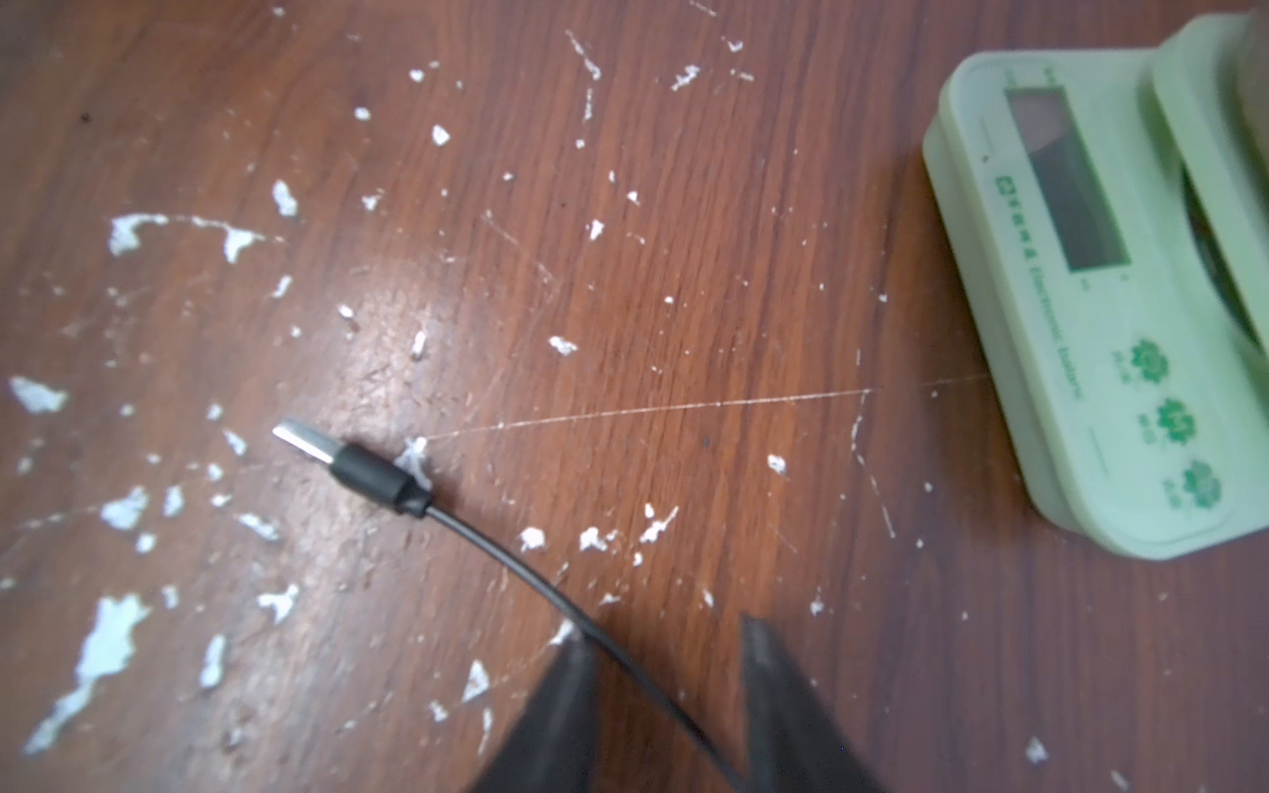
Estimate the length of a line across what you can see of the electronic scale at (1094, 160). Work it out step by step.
True span ≈ 13.3 cm
Opposite edges: (1084, 50), (1141, 556)
Span in the image = √((1141 − 1084)² + (556 − 50)²) = 509 px
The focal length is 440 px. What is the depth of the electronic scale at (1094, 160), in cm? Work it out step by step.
Depth = focal length × true span / span in the image = 440 × 13.3 / 509 = 11.5 cm
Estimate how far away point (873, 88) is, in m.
0.148
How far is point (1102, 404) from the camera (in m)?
0.109
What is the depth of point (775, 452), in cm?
11.8
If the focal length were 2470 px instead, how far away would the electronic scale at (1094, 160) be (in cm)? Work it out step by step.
Depth = focal length × true span / span in the image = 2470 × 13.3 / 509 = 64.5 cm
